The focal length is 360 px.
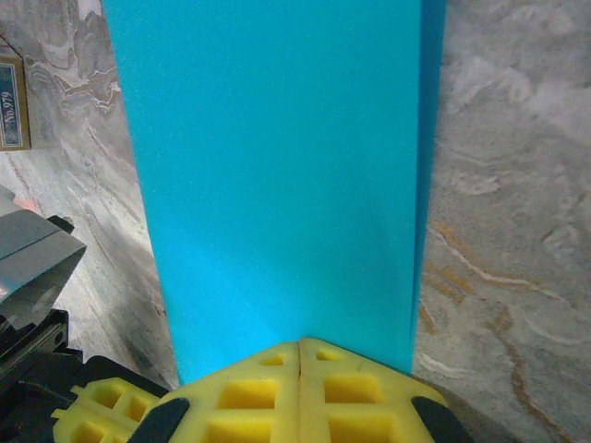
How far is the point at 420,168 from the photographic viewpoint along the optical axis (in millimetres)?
63

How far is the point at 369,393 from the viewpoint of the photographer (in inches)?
2.82

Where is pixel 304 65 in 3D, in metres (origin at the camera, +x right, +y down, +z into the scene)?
(0.002, -0.032, 0.073)

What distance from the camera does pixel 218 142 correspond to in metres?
0.098

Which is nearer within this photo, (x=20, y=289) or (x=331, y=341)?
(x=331, y=341)

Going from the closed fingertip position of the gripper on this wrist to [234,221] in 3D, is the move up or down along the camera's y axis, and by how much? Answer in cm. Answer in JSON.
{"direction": "up", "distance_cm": 3.6}

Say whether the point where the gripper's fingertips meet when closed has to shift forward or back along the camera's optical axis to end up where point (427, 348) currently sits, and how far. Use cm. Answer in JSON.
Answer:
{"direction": "back", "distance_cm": 2.3}

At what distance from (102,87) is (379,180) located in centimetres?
12.9

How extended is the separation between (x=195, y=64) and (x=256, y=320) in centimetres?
7.4

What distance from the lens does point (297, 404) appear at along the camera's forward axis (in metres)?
0.062

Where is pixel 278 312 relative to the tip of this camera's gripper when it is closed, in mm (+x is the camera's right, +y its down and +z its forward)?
(-6, -11, 4)

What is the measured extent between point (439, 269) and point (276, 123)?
47 millimetres

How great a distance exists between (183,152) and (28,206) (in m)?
0.243

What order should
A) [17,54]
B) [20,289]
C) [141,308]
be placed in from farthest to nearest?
[17,54], [141,308], [20,289]

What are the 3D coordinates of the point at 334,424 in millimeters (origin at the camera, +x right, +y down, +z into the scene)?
(6, 32, 57)

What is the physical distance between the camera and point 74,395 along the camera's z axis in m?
0.133

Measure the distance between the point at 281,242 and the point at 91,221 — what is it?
141 millimetres

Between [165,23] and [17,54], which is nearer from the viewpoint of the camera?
[165,23]

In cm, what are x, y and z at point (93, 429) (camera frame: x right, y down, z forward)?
(-7.3, 7.4, 12.7)

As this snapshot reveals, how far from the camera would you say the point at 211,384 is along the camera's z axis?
0.069 metres

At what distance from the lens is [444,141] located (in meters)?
0.060

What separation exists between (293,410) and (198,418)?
0.016 meters

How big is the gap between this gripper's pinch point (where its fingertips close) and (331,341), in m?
0.012

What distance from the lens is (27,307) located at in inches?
4.89

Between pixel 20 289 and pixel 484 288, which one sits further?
pixel 20 289

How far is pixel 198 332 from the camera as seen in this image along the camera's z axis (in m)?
0.131

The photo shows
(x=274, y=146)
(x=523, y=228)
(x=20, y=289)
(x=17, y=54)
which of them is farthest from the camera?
(x=17, y=54)
